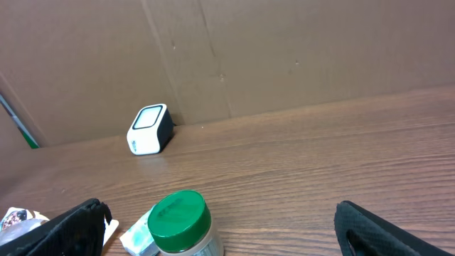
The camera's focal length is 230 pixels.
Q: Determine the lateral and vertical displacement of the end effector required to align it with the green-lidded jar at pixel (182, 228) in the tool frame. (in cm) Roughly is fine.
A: It's 4 cm left and 11 cm down in the gripper's frame.
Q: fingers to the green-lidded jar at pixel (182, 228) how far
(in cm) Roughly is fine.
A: 15 cm away.
